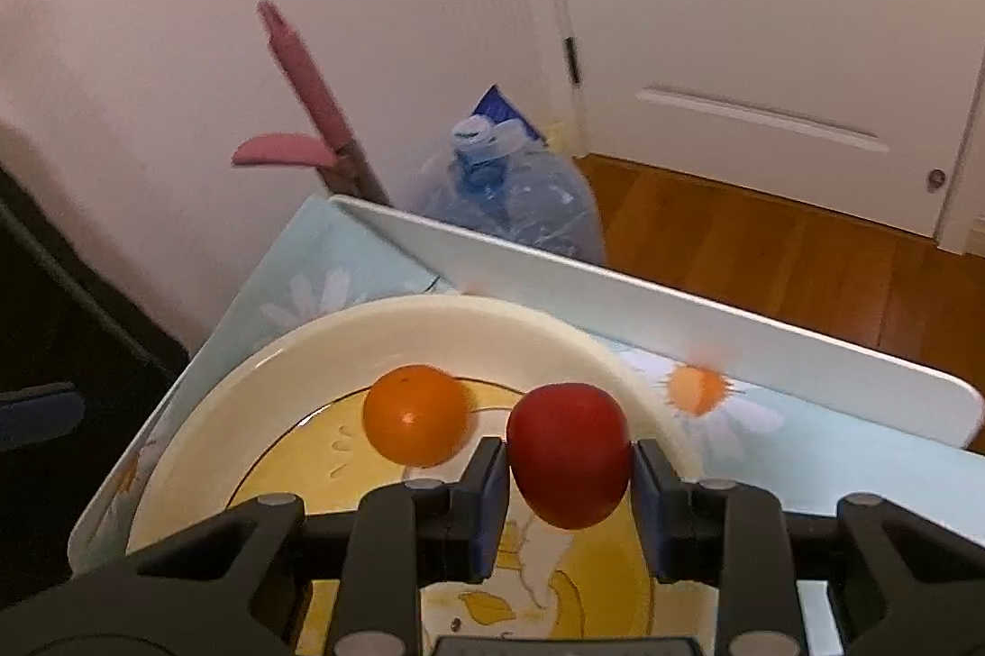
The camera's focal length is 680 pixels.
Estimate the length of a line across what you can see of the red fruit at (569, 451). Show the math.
True span ≈ 3.2 cm
Opposite edges: (569, 383), (569, 530)
Span in pixels = 530 − 383 = 147 px
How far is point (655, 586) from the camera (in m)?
0.19
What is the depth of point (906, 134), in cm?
104.3
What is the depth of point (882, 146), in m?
1.09
